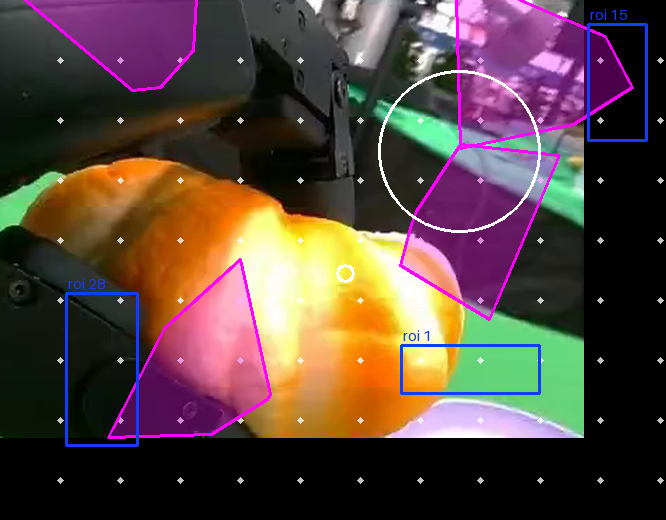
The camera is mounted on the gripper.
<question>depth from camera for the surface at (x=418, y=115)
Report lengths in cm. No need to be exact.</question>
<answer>101 centimetres</answer>
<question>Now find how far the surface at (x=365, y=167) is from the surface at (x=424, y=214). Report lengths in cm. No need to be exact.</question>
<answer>13 centimetres</answer>
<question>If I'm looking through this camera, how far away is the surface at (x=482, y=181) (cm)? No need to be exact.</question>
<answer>95 centimetres</answer>
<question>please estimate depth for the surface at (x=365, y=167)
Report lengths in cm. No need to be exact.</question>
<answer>98 centimetres</answer>
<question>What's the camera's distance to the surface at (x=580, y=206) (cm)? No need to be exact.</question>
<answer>94 centimetres</answer>
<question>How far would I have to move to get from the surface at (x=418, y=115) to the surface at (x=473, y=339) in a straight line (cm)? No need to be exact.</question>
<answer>63 centimetres</answer>
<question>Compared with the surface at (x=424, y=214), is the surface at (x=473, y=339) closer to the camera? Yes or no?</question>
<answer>Yes</answer>
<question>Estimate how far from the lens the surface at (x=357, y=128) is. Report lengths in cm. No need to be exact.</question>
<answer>96 centimetres</answer>
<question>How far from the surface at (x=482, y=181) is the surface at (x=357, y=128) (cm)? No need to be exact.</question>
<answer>23 centimetres</answer>
